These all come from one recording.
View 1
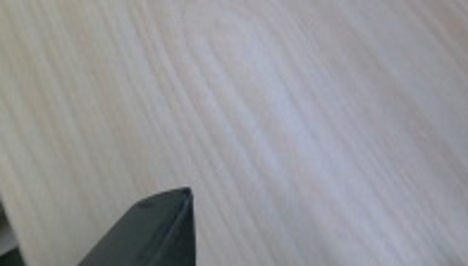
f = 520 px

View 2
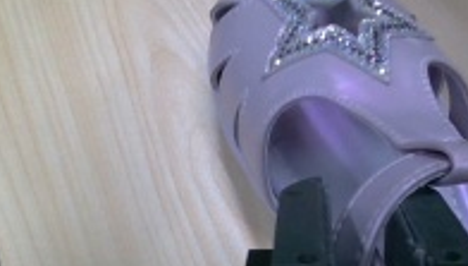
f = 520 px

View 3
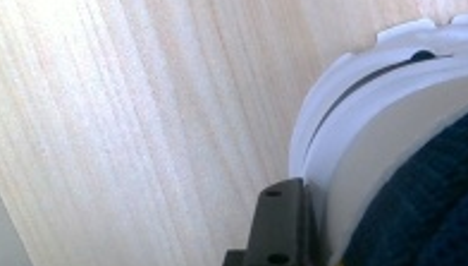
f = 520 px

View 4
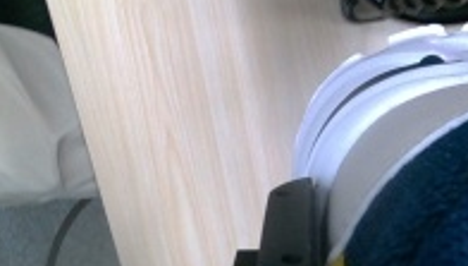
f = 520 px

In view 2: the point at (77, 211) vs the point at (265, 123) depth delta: 41 millimeters.
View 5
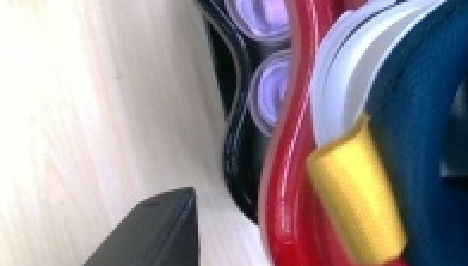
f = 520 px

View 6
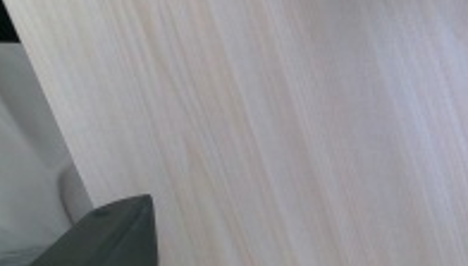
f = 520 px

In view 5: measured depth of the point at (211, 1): 389 millimeters.
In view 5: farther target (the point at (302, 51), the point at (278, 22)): The point at (278, 22).
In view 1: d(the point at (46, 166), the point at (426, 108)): 104 millimeters.
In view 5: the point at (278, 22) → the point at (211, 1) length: 54 millimeters.
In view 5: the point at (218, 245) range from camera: 507 millimeters.
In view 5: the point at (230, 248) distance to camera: 507 millimeters.
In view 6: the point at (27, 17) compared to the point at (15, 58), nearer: The point at (27, 17).
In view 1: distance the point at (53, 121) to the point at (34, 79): 16 millimeters.
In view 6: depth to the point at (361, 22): 293 millimeters.
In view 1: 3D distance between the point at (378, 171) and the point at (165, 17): 80 millimeters.
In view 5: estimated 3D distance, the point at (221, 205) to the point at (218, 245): 40 millimeters.
